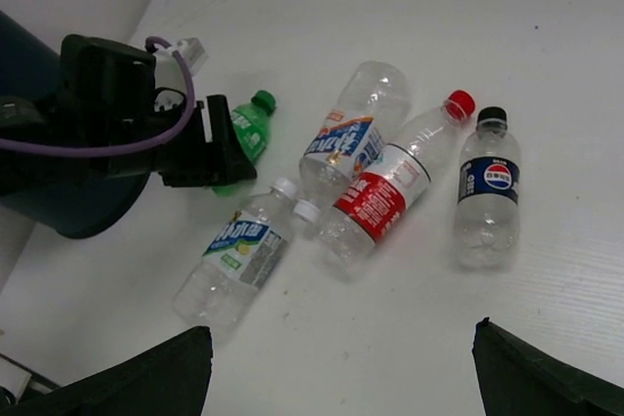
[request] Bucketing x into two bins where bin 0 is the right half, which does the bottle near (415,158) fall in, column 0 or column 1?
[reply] Column 0.
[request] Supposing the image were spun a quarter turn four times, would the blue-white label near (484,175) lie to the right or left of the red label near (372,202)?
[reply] Right.
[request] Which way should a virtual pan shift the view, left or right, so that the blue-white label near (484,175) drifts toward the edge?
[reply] Left.
